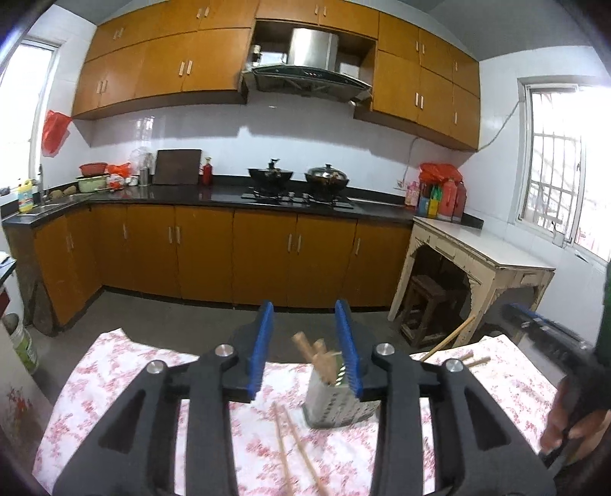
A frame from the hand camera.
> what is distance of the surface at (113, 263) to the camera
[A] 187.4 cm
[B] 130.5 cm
B
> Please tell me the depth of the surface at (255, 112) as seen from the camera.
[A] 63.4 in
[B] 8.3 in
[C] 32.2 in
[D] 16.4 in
A
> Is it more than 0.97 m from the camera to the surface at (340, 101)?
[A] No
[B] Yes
B
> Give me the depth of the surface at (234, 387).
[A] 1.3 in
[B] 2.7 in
B
